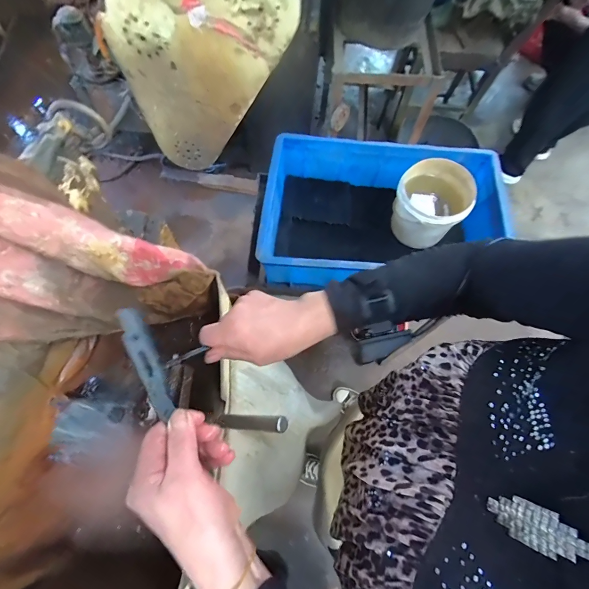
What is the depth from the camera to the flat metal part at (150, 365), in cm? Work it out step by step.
Edge pixels: (123, 308), (167, 422)
Physical size across the view ≈ 10.5 cm
Size in the image = sqrt((167 - 123)^2 + (422 - 308)^2) = 122 px
Focal length ≈ 310 px
Depth = focal length * physical size / size in the image = 310 * 10.5 / 122 = 26.7 cm
